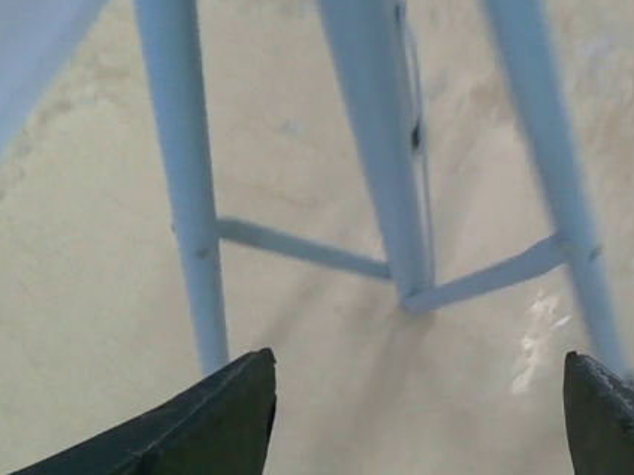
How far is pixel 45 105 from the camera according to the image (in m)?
0.488

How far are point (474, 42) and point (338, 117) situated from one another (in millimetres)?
110

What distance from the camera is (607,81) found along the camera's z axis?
0.401m

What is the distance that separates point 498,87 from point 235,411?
1.146ft

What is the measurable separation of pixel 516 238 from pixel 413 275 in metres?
0.072

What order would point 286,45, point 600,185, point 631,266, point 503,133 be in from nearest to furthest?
1. point 631,266
2. point 600,185
3. point 503,133
4. point 286,45

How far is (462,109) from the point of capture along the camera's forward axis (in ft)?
1.356

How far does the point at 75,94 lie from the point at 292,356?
0.255 m

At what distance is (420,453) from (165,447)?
24.7cm

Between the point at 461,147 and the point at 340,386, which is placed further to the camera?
the point at 461,147

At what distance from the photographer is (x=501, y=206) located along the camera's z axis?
1.229 feet

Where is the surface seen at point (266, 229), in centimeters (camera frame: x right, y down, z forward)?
(-2.8, -0.5, 40.2)

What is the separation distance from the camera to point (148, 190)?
434 mm

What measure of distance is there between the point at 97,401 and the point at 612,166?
324mm

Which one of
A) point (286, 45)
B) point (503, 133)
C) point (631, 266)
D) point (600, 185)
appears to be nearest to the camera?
point (631, 266)

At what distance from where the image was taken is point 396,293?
1.174 ft

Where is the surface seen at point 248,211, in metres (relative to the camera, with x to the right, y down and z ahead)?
(-0.039, -0.016, 0.411)

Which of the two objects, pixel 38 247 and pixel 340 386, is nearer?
pixel 340 386

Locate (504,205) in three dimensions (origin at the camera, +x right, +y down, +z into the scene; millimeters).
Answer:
(112, -20, 374)

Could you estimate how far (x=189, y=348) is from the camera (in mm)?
375

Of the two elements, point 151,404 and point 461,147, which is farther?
point 461,147

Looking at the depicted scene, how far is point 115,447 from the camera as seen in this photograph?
0.318 ft

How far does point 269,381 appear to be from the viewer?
147 mm
